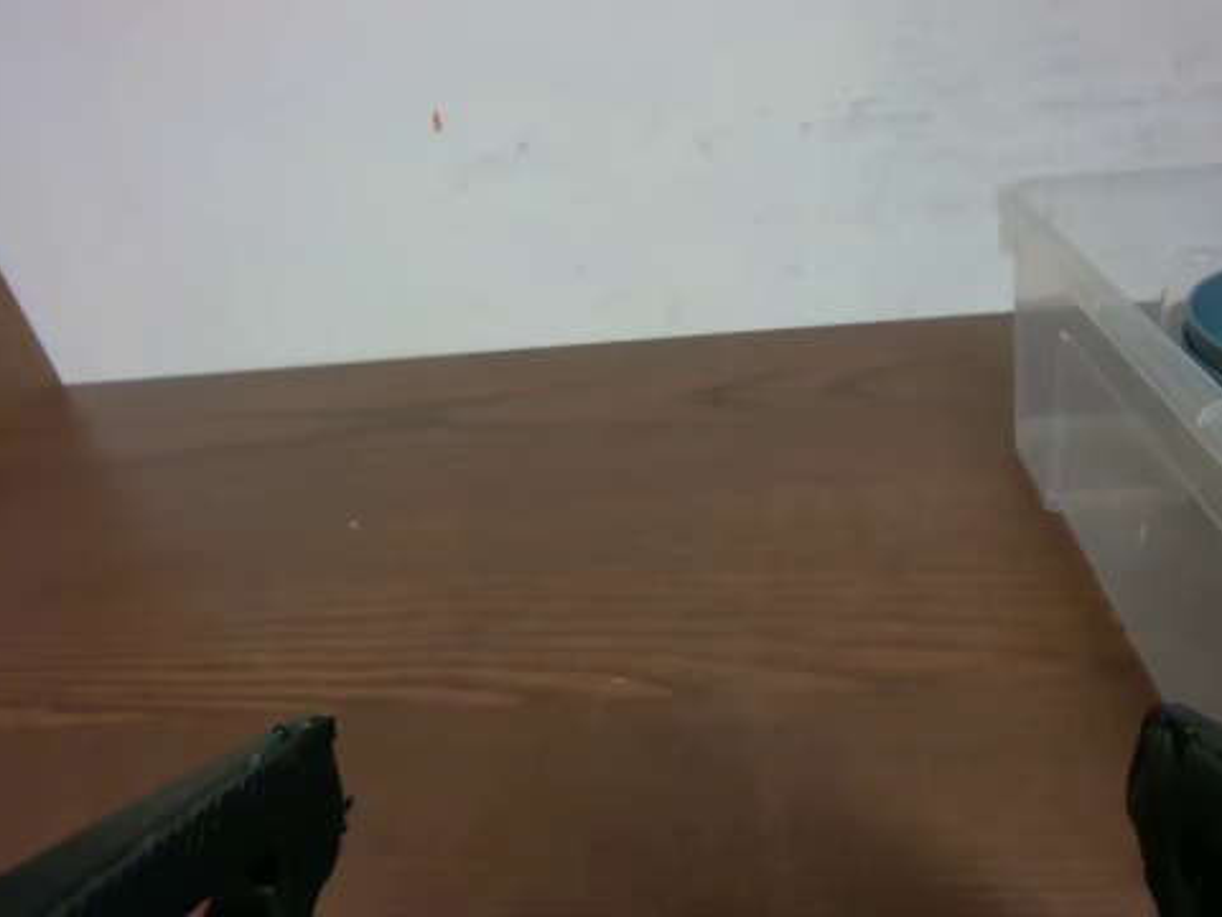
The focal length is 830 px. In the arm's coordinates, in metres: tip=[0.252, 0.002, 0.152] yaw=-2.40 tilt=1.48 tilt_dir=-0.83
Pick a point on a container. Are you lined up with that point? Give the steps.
Container: pixel (1213, 531)
Spot straight below the gripper: below the image
Error right in the image ≈ 0.133 m
Error up in the image ≈ 0.118 m
Image right, in the arm's axes = (cos(yaw), sin(yaw)) = (cos(-2.40), sin(-2.40)) = (-0.737, -0.675)
Image up, in the arm's axes = (-sin(yaw), cos(yaw)) = (0.675, -0.737)
Move = error right · image right + error up · image up = 0.133 · (-0.737, -0.675) + 0.118 · (0.675, -0.737) = (-0.018, -0.177) m
New position = tip + move = (0.252, 0.002) + (-0.018, -0.177) = (0.234, -0.175) m
Distance to move = √((-0.018)² + (-0.177)²) = 0.178 m
Lined up (within 0.02 m)? 0.178 ≥ 0.02, so no
